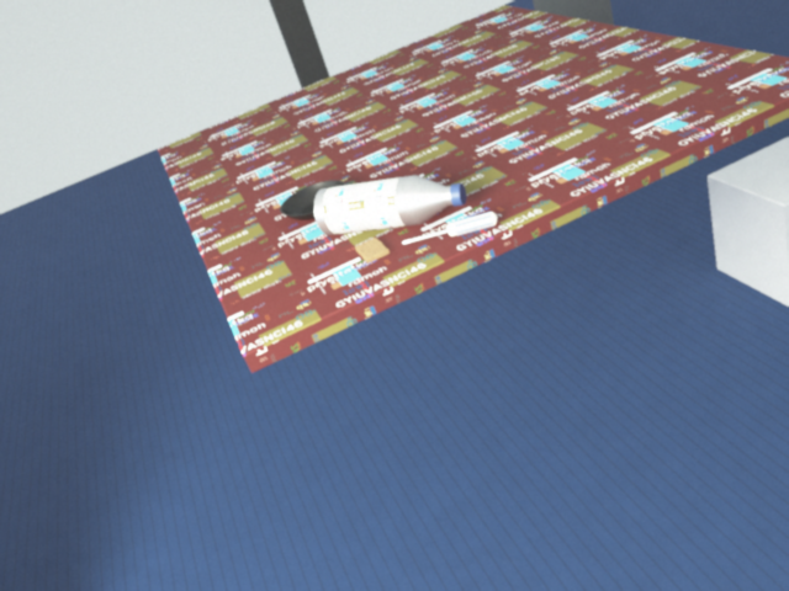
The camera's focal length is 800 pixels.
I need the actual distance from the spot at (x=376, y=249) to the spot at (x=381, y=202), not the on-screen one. 7 centimetres.
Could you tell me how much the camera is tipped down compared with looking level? 30°.
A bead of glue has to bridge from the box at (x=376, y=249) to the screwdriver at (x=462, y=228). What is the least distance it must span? 2 centimetres.
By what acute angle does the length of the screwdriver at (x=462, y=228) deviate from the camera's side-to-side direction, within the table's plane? 0°.
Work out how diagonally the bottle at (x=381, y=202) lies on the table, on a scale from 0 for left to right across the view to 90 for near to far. 18°.
